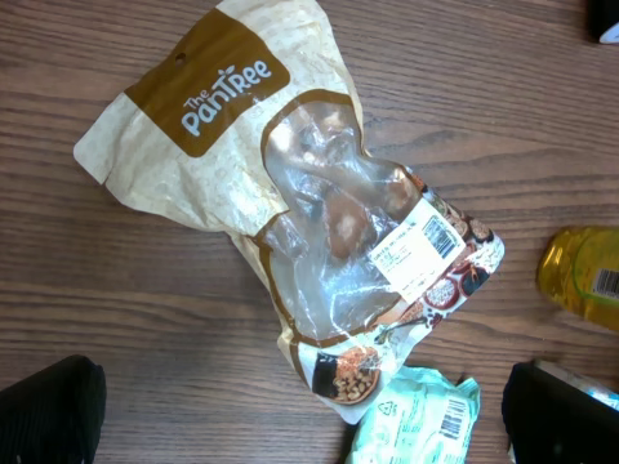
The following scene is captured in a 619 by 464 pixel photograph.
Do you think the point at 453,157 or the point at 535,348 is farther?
the point at 535,348

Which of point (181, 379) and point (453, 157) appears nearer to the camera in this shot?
point (181, 379)

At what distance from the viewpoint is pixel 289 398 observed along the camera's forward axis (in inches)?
10.50

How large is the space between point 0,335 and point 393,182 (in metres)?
0.239

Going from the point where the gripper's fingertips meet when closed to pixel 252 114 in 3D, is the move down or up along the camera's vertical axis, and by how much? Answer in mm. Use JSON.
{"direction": "up", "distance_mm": 92}

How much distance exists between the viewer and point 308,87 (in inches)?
8.67

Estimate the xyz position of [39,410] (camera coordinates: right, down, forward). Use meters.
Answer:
(-0.050, 0.033, 0.075)

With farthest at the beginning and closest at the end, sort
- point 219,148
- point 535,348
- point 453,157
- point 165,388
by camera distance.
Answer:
point 535,348 > point 453,157 > point 165,388 > point 219,148

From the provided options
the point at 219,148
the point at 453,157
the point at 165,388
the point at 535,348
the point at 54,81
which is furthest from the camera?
the point at 535,348

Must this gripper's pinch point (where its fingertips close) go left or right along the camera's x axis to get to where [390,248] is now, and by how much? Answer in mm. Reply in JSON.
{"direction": "right", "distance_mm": 47}

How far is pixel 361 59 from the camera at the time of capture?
0.852 feet

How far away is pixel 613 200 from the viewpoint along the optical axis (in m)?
0.302

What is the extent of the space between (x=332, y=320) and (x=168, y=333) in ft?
0.327

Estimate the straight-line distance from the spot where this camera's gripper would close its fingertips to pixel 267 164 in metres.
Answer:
0.139

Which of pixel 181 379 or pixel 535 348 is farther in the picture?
pixel 535 348

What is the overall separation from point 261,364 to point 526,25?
28.2cm

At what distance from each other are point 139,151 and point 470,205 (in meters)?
0.206

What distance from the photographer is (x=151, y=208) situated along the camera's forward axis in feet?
0.707

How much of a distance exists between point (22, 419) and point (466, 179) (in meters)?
0.267

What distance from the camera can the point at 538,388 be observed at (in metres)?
0.084

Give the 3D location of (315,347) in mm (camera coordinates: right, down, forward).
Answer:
(3, 63, 227)

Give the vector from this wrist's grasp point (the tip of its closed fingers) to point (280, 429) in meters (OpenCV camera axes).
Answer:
(-0.016, 0.093, 0.172)

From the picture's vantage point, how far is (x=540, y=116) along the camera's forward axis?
28.6 cm

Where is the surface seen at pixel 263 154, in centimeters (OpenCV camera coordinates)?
(-2.3, -4.0, 21.4)

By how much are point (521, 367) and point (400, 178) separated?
16.3 cm

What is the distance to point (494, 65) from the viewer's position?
277 mm

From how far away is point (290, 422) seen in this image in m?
0.268
